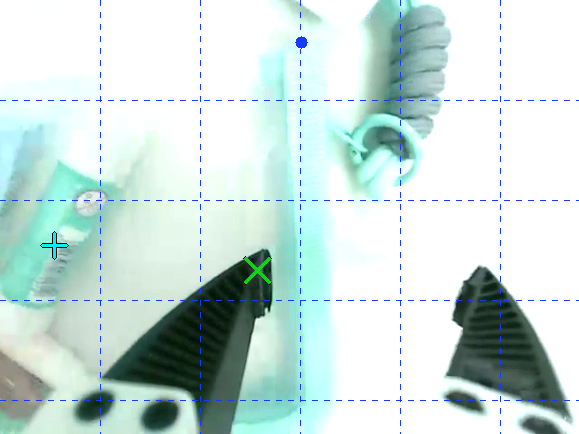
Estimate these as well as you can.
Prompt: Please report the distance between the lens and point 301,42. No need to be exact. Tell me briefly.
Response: 14 cm, roughly.

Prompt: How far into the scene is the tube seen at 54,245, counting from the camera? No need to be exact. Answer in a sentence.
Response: I'd say 15 cm.

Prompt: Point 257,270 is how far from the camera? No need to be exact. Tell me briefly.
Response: Roughly 12 cm from the viewpoint.

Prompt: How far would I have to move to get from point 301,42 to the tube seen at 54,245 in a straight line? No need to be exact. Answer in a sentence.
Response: It comes to 12 cm.

